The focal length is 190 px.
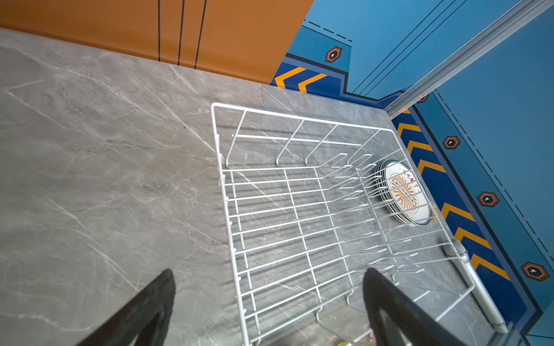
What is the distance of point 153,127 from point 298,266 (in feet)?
1.101

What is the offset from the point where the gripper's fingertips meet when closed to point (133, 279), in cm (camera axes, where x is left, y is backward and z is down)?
(16.7, -14.5, 7.6)

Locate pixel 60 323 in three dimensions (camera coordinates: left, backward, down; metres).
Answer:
(0.216, -0.200, 0.149)

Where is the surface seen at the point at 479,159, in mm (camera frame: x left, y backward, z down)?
(-674, -625, -31)

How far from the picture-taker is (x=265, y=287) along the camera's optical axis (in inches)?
11.96

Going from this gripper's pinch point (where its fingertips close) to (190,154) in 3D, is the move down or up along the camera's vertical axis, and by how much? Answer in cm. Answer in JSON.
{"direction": "up", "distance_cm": 7.5}

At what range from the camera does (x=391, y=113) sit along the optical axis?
0.830m

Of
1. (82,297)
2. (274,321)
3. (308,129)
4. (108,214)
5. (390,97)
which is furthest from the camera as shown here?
(390,97)

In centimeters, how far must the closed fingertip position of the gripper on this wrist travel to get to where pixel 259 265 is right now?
23.9

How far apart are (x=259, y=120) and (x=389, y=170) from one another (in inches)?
15.48

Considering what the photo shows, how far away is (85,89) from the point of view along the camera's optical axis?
306 mm

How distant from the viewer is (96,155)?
276 millimetres

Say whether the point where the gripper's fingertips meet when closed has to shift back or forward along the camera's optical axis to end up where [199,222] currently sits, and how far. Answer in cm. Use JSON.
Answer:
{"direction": "forward", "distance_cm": 20.6}

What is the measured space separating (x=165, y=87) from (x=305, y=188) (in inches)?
13.35

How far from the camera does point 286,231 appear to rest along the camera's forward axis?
36.0 cm

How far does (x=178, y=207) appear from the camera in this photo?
296 mm

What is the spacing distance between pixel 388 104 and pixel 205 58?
2.476 ft

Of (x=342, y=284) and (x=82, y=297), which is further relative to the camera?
(x=342, y=284)

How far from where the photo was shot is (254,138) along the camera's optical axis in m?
0.420

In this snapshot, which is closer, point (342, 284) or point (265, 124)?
point (342, 284)

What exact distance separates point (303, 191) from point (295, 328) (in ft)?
0.733

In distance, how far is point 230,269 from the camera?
0.293 metres

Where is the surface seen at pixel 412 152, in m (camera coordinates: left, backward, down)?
(-0.576, -0.785, -0.066)

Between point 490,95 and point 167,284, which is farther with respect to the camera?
point 490,95

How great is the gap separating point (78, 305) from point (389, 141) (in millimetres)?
841

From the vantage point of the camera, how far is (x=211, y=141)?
37.0 cm

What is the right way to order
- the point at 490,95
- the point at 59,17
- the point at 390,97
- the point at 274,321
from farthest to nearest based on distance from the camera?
the point at 390,97, the point at 490,95, the point at 59,17, the point at 274,321
